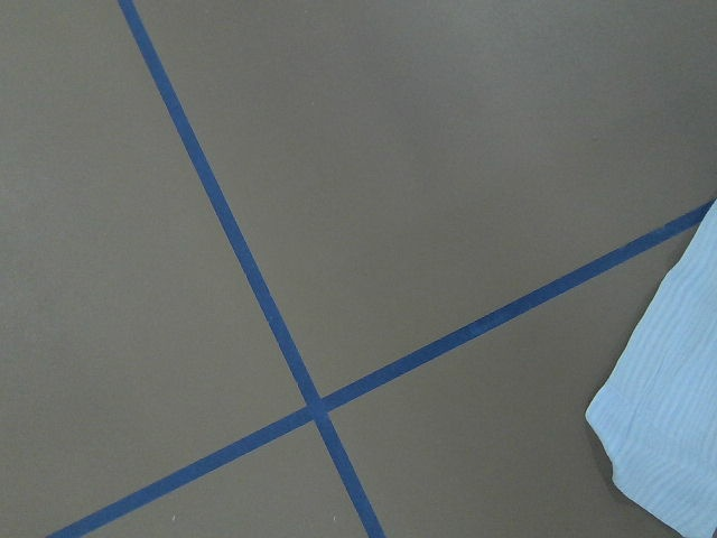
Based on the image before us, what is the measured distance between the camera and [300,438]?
0.344 meters

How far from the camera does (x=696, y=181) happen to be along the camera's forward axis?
1.192 feet

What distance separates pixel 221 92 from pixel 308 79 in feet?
0.209

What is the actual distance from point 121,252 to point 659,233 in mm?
372

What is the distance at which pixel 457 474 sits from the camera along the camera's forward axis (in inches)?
13.39

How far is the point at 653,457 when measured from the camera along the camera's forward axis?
1.092 ft

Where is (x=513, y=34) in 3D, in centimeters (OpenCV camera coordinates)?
(11.3, -17.4, 38.0)

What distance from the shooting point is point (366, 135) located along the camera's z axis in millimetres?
371

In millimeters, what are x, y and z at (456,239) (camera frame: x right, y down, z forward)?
(67, -23, 360)

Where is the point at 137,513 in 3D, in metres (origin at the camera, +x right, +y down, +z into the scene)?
(-0.145, 0.158, 0.339)

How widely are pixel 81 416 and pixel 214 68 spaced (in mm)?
259

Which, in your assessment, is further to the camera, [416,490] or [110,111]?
[110,111]

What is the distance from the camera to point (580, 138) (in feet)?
1.210

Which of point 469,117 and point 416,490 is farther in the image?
point 469,117

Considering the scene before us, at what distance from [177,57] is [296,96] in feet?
0.304

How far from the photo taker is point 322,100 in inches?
14.75

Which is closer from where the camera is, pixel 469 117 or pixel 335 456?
pixel 335 456

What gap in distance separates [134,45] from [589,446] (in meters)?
0.425

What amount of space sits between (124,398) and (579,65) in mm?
394

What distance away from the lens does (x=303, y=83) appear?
0.377 metres

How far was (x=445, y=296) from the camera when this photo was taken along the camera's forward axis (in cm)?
35.5
